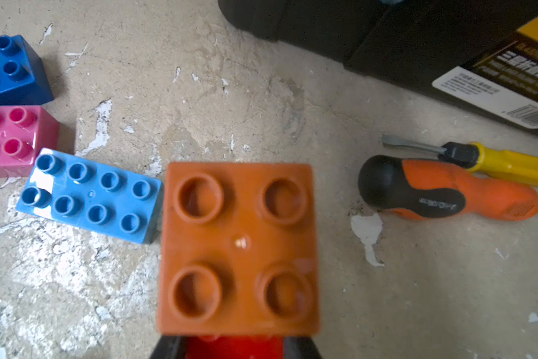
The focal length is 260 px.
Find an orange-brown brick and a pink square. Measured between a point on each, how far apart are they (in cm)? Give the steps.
Orange-brown brick: at (238, 272), depth ≈ 5.1 cm
Pink square: at (12, 131), depth ≈ 13.5 cm
Difference across the image ≈ 12.0 cm
Depth difference = 13.5 - 5.1 = 8.4 cm
Distance = sqrt(difference across the image^2 + depth difference^2) = sqrt(12.0^2 + 8.4^2) = 14.6 cm
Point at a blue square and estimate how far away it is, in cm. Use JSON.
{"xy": [93, 196], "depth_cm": 13.1}
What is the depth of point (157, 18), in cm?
18.6
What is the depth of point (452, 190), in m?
0.139
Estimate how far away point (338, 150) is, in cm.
17.5
